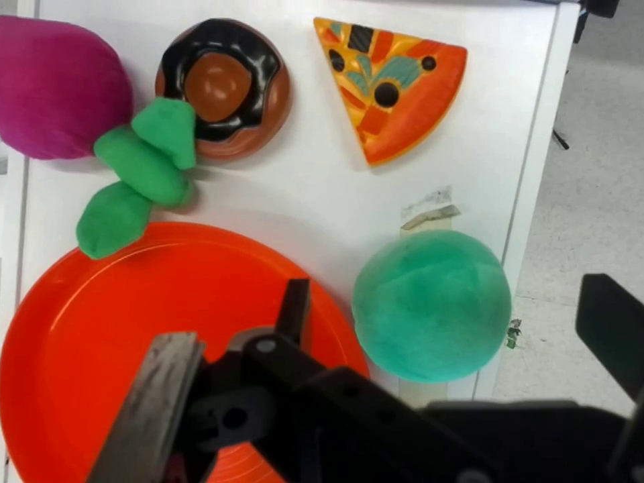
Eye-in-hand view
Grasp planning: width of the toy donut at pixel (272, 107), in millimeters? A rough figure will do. 43 millimetres.
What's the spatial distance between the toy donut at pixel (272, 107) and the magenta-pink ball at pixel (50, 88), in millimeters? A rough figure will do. 88 millimetres.
